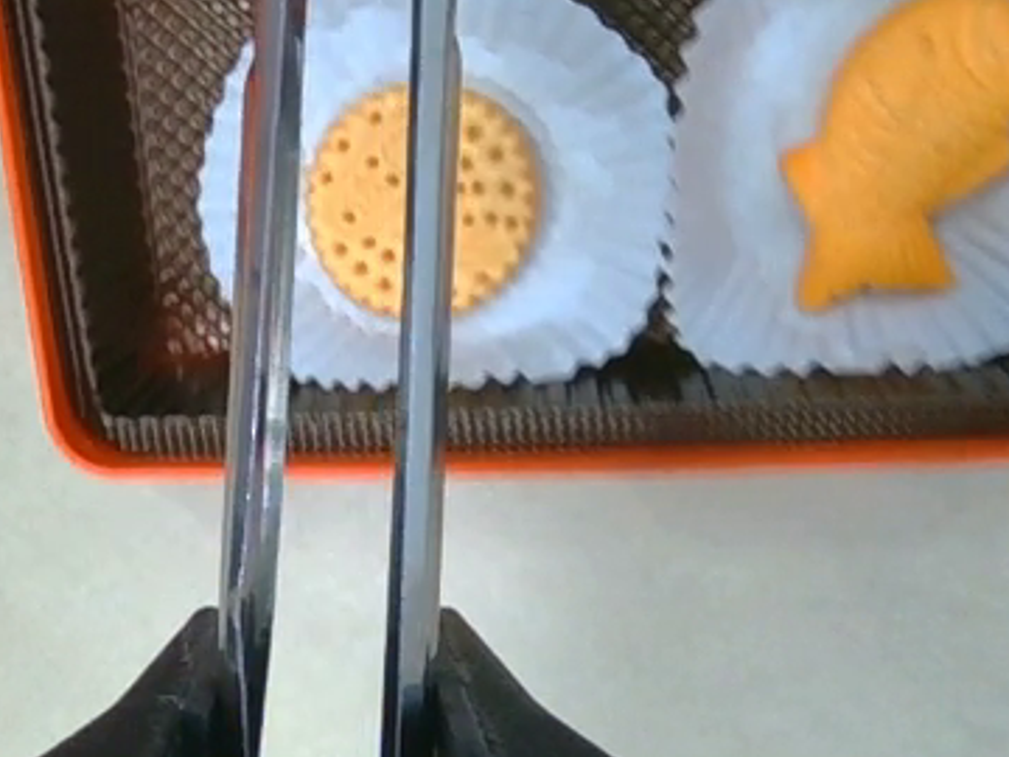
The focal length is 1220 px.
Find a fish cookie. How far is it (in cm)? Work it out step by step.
Location: (909, 135)
Opposite edges: (825, 106), (982, 187)
Size in pixels = √((982 - 825)² + (187 - 106)²) = 177 px
True size ≈ 3.2 cm
Depth = focal length · true size / size in pixels = 1220 · 3.2 / 177 = 22.1 cm
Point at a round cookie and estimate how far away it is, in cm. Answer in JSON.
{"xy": [362, 206], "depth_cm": 24.8}
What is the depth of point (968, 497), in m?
0.267
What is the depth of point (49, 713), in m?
0.327
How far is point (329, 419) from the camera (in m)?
0.238
